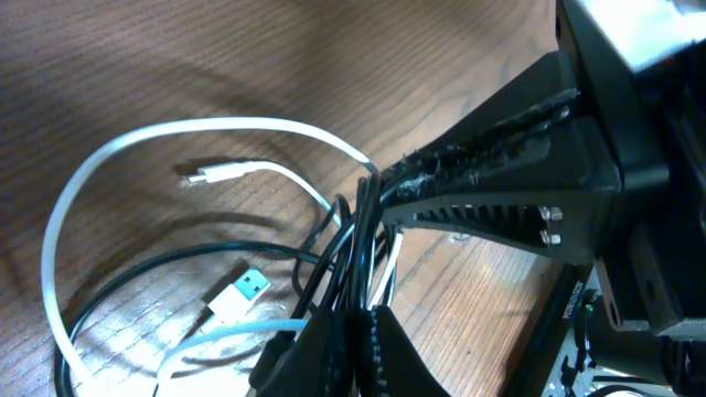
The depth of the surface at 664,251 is 3.5 inches.
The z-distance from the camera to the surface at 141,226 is 5.7 inches.
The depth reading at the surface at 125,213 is 5.6 inches.
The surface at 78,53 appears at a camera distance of 5.4 inches.
